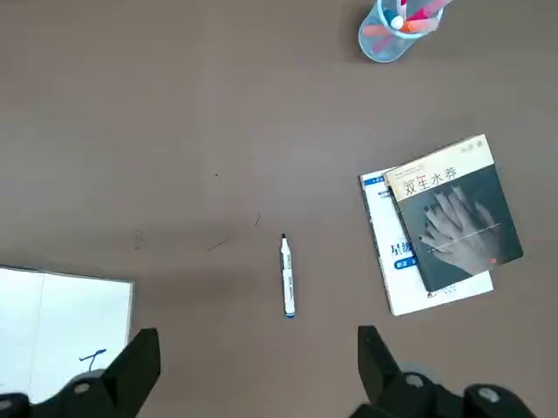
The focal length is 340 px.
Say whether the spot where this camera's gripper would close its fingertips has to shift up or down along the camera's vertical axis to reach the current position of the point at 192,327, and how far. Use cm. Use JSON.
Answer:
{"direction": "down", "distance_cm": 13.8}

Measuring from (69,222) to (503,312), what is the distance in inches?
28.97

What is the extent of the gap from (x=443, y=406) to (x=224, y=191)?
18.93 inches

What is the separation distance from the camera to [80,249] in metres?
0.540

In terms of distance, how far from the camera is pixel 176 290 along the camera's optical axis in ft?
1.800

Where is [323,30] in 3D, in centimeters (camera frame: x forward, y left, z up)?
(54.0, -7.0, 29.1)

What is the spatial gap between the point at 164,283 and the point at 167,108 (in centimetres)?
28.2

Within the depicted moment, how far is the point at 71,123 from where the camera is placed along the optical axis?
0.531 meters

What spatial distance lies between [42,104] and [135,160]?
0.169 m

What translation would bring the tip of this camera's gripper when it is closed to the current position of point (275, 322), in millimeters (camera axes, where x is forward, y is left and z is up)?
(402, -2, -131)

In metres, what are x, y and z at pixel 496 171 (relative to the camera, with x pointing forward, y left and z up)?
(0.530, -0.343, 0.061)

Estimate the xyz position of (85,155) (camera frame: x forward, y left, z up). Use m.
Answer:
(0.534, 0.311, 0.088)

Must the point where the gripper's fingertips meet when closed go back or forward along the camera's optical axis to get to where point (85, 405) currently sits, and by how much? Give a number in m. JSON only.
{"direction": "back", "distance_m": 0.067}

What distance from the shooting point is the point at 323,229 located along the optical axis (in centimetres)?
55.4

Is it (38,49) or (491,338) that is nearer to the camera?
(38,49)

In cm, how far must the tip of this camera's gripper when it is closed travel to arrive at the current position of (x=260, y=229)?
39.6

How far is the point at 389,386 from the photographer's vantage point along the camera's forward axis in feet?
0.309

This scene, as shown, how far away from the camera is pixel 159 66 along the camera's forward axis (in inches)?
20.96

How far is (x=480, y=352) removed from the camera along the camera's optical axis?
57.2 centimetres

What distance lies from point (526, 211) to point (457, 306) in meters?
0.199

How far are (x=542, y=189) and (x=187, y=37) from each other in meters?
0.637

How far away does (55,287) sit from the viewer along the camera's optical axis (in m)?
0.529

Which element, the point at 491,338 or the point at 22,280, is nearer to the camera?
the point at 22,280

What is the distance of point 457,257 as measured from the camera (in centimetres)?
54.0
